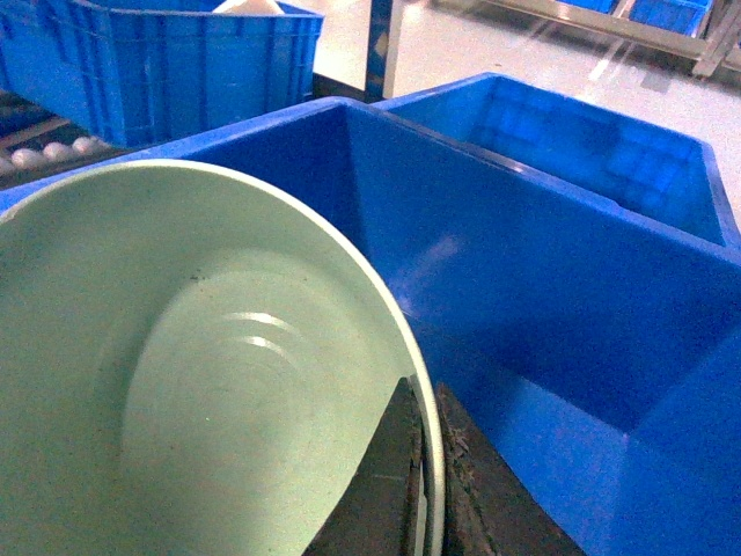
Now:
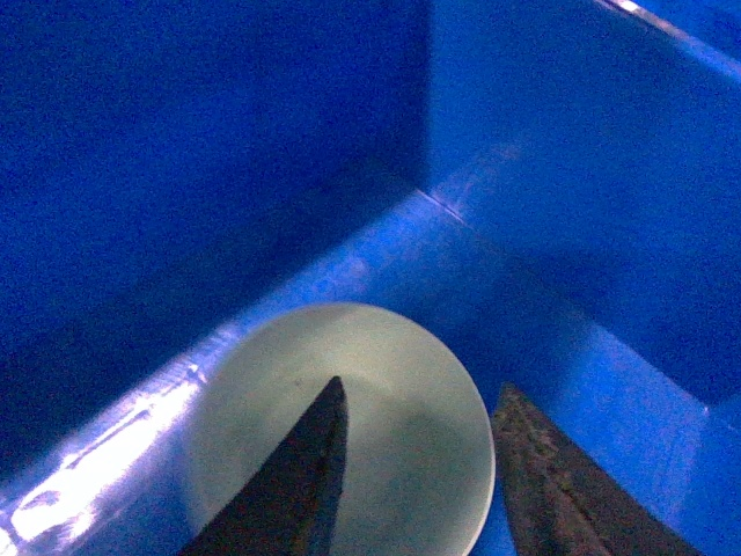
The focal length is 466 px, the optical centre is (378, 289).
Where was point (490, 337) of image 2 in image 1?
hidden
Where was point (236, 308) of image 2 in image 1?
hidden
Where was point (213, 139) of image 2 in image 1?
hidden
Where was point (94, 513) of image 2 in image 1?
out of view
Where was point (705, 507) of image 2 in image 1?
[629, 516]
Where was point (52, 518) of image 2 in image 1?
out of view
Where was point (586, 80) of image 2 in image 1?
[469, 200]
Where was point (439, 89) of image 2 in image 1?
[369, 216]
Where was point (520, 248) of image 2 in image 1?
[455, 326]
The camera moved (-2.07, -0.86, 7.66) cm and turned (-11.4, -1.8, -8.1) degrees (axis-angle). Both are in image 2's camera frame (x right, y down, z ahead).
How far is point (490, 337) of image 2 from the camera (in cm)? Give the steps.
Match in image 1: hidden, so can't triangulate
Depth ≈ 29.2 cm
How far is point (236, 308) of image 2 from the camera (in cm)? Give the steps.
Match in image 1: hidden, so can't triangulate
Depth ≈ 25.5 cm
